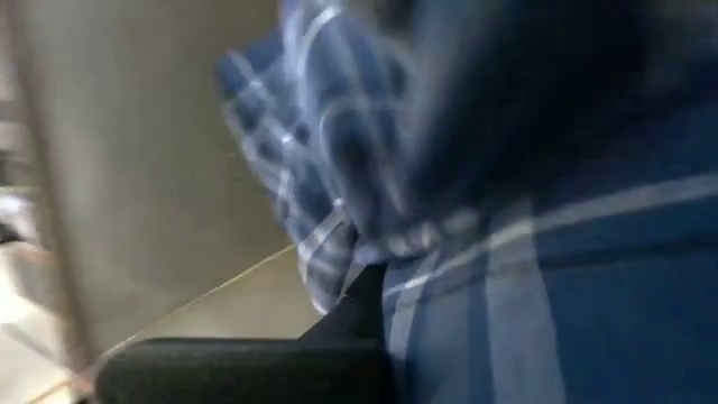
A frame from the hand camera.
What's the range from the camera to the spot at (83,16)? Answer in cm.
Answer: It's about 14.5 cm away.
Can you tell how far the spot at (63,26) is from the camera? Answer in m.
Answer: Roughly 0.141 m from the viewpoint.
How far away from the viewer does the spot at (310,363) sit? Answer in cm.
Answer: Roughly 3.4 cm from the viewpoint.
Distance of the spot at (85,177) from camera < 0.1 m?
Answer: No.
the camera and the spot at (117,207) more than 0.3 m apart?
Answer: No.
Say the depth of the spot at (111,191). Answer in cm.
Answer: Looks like 16.7 cm.
